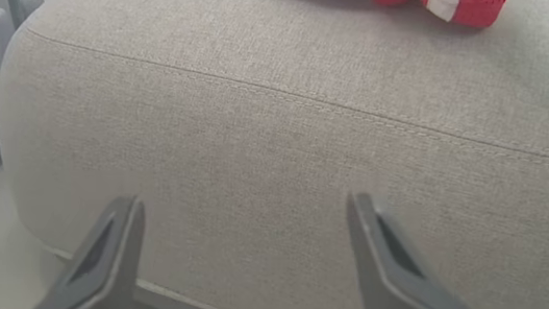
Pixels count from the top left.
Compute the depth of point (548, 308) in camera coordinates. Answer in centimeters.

32.8

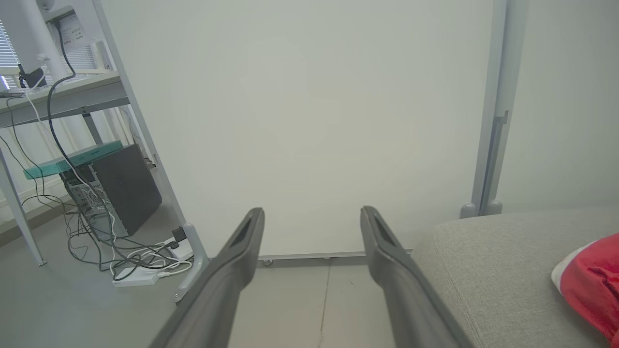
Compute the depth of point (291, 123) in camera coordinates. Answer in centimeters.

67.2

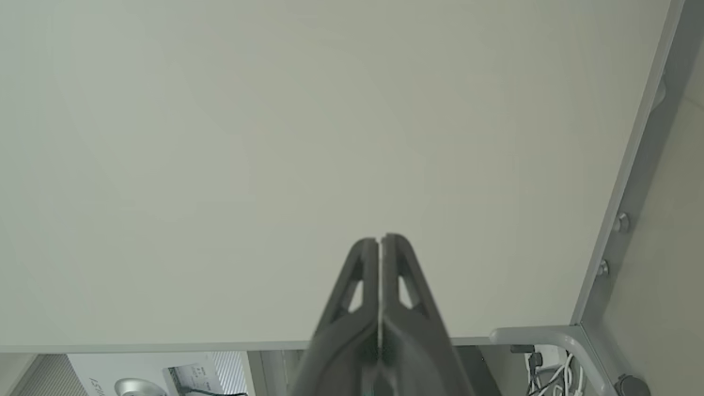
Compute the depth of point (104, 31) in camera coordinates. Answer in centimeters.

63.3

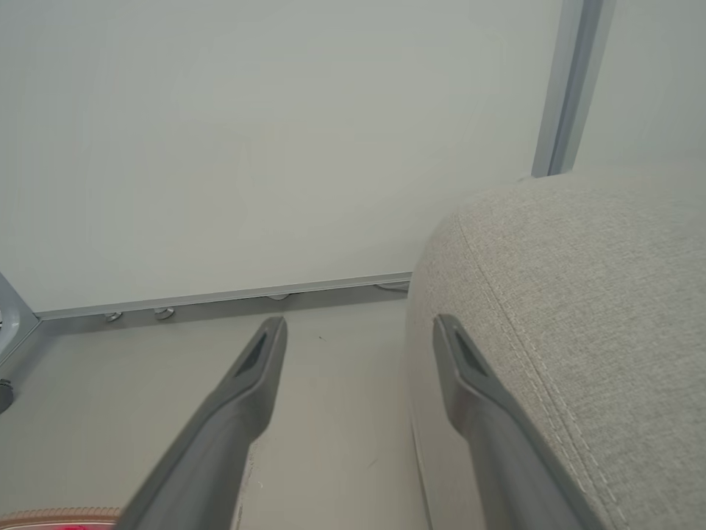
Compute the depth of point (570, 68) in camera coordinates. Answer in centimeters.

52.0

